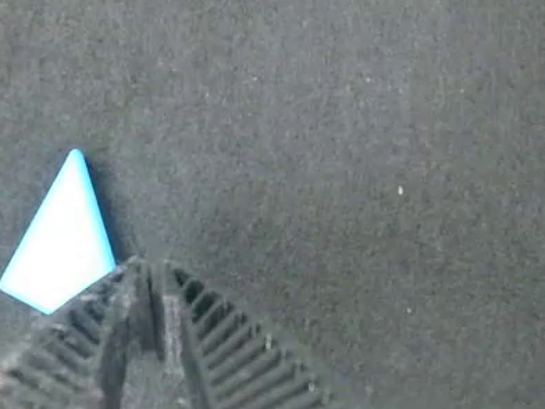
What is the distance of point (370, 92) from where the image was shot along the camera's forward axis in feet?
0.515

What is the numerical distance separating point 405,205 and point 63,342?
91mm

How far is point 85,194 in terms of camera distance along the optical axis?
0.456 feet

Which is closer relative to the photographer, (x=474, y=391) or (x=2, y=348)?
(x=2, y=348)

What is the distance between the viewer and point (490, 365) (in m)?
0.162

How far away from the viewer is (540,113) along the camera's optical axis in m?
0.165

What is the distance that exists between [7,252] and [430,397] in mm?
106

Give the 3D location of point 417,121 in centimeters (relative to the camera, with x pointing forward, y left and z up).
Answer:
(15.9, -3.5, 2.0)

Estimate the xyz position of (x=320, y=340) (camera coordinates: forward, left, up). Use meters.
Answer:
(0.154, -0.011, -0.032)

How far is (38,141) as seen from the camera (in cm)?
14.2

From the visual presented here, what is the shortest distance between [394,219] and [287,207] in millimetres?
26

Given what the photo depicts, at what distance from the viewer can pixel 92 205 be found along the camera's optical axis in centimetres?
14.0

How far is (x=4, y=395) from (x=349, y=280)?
0.089 metres

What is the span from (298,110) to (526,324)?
77 millimetres

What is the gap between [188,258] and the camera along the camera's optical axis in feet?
0.486

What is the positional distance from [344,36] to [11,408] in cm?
11.2

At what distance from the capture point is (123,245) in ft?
0.477

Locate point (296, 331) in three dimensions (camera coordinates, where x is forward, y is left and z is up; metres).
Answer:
(0.153, -0.006, -0.030)

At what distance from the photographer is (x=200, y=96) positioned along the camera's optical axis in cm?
14.9
